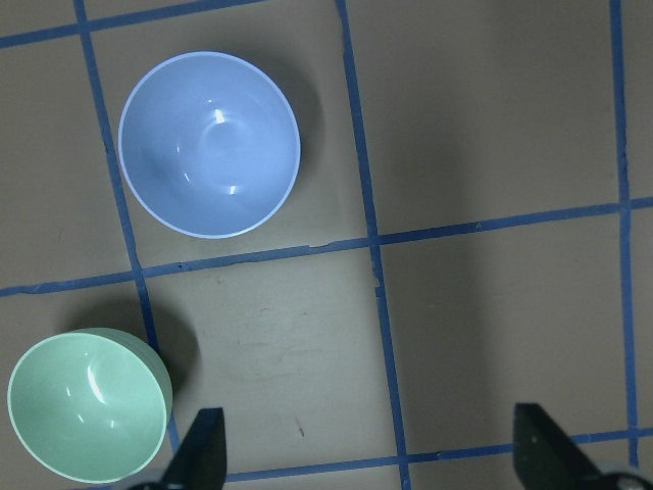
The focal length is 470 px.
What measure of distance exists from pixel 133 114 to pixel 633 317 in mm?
503

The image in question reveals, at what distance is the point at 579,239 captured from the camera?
45.7 centimetres

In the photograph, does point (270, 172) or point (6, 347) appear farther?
point (6, 347)

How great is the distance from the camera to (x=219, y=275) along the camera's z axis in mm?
479

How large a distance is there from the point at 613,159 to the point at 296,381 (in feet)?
1.240

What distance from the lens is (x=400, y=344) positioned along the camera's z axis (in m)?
0.483

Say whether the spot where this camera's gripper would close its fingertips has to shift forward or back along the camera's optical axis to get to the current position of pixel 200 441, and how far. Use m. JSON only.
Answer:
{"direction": "back", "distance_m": 0.036}

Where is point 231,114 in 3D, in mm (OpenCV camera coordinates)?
(-91, -122, 437)

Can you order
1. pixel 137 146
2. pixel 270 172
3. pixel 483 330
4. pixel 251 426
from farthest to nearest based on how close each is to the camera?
pixel 251 426 > pixel 483 330 > pixel 270 172 > pixel 137 146

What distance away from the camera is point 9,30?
0.446 metres

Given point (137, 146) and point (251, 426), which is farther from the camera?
point (251, 426)

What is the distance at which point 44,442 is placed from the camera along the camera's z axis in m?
0.454

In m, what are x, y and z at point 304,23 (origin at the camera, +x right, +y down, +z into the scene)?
(-0.023, -0.204, 0.433)

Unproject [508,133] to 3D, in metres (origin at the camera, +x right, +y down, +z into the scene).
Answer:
(0.168, -0.106, 0.442)

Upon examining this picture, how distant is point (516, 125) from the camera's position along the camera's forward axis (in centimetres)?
44.1

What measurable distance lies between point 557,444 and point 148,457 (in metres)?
0.418

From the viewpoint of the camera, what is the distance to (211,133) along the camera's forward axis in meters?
0.442

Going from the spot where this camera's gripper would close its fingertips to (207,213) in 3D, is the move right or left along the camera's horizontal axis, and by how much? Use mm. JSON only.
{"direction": "left", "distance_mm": 122}

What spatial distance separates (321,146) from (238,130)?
0.080 metres

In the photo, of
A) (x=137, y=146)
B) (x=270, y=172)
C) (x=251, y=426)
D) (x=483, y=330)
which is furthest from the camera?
(x=251, y=426)

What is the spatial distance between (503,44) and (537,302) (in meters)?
0.247

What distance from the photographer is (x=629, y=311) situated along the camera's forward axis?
0.467m

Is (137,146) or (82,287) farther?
(82,287)

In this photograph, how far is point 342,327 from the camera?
0.483m

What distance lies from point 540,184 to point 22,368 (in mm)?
511

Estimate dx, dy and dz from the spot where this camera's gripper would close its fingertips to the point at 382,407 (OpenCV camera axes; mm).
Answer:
(43, 111, 336)

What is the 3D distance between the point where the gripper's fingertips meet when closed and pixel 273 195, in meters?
0.276
